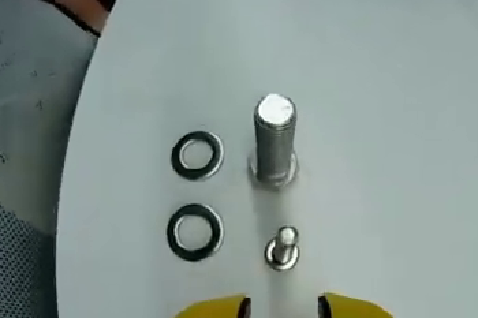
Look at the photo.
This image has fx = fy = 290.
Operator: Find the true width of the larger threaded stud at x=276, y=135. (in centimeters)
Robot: Approximately 1.7 centimeters.
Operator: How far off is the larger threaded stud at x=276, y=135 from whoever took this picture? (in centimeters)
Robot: It's about 12.9 centimeters away.
